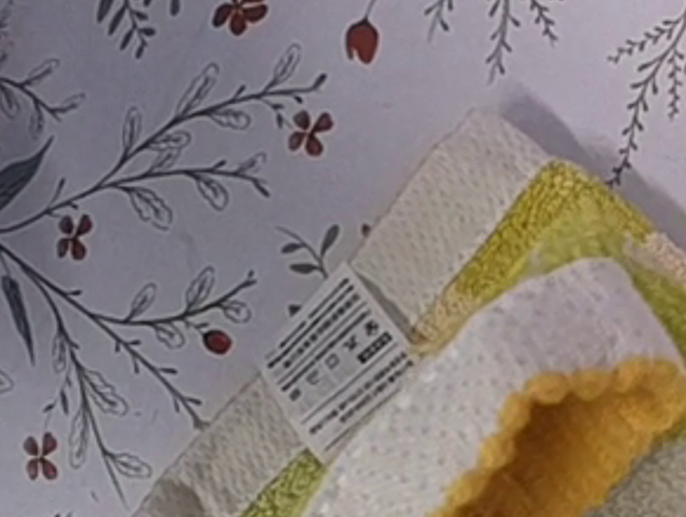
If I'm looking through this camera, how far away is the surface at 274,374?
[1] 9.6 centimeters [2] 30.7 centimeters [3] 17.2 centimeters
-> [3] 17.2 centimeters
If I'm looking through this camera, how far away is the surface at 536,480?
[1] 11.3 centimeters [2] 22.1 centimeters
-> [1] 11.3 centimeters
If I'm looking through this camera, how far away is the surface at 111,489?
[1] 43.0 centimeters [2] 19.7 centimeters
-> [2] 19.7 centimeters
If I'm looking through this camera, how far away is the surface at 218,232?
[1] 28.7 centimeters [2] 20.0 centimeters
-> [2] 20.0 centimeters
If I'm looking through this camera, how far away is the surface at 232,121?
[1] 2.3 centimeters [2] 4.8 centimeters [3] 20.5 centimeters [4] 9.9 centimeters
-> [3] 20.5 centimeters
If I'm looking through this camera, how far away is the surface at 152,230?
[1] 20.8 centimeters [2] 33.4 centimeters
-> [1] 20.8 centimeters
